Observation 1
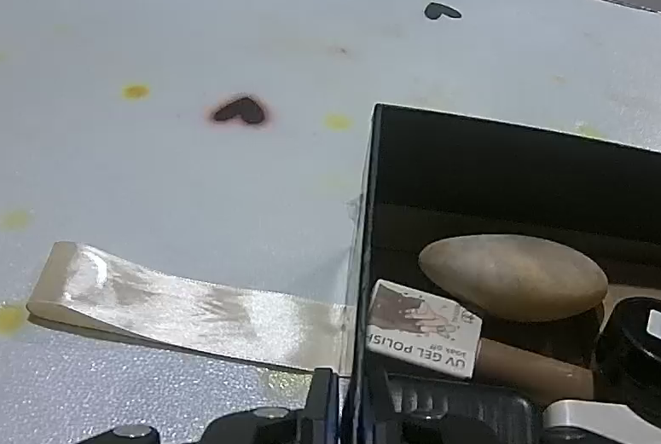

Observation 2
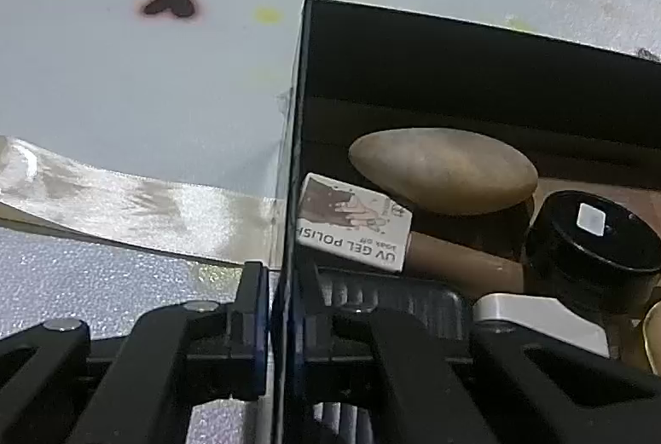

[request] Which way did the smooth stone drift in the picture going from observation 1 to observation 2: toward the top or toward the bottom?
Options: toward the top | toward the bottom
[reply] toward the top
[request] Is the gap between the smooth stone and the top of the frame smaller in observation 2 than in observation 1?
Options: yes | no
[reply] yes
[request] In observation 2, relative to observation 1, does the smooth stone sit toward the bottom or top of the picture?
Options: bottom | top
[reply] top
